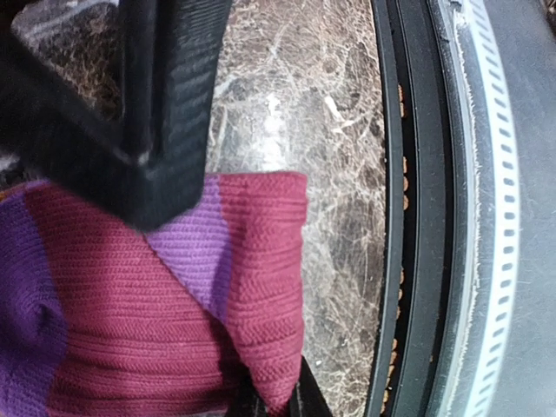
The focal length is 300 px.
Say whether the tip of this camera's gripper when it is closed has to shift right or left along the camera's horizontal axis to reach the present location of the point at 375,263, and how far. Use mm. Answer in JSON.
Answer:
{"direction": "right", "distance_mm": 41}

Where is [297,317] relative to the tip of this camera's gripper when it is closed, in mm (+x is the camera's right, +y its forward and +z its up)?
(5, -17, 24)

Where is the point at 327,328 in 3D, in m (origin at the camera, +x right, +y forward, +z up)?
(0.022, 0.108, -0.046)

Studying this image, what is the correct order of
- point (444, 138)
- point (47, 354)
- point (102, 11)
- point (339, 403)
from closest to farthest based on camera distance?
point (47, 354) → point (102, 11) → point (339, 403) → point (444, 138)

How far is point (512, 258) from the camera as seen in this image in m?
0.149

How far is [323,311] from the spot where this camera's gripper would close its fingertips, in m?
0.028

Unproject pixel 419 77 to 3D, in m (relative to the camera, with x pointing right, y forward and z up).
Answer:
(0.075, 0.129, 0.067)

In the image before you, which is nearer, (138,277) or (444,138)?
(138,277)

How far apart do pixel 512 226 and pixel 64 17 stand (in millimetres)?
259

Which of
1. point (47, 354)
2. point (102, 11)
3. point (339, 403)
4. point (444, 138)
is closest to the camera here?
point (47, 354)

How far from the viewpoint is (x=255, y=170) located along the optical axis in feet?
0.329

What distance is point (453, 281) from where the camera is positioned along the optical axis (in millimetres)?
132

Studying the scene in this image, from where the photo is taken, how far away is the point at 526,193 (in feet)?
0.518

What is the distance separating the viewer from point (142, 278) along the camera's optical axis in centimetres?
7.3

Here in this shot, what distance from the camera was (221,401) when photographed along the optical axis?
0.079 meters

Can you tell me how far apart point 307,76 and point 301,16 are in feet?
0.100

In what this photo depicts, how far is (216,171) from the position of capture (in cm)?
9.6

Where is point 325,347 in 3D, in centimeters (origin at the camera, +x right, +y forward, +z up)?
(2.1, 10.7, -5.4)

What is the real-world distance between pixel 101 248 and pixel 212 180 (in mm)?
35

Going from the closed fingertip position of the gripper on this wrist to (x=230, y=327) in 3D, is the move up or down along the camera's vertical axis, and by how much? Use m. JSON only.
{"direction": "up", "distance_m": 0.022}

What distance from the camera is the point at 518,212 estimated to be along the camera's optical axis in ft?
0.499

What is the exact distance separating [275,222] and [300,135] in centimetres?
4.8

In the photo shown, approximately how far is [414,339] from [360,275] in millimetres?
50

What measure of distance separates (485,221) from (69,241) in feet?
0.611

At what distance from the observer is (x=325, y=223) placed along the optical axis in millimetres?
108

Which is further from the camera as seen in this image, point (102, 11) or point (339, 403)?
point (339, 403)

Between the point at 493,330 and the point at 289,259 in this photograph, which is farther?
the point at 493,330
